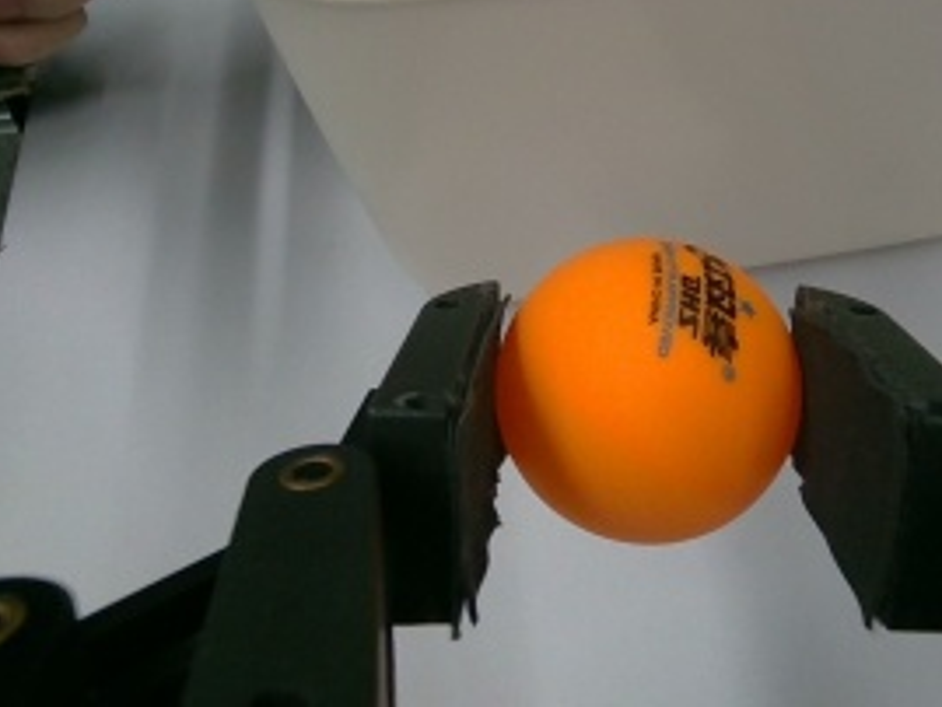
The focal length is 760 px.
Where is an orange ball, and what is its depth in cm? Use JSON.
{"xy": [649, 383], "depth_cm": 7.1}
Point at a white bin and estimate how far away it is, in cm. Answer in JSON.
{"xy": [786, 64], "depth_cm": 16.7}
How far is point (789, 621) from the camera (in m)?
0.22
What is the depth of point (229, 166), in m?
0.30
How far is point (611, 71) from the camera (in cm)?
16.1
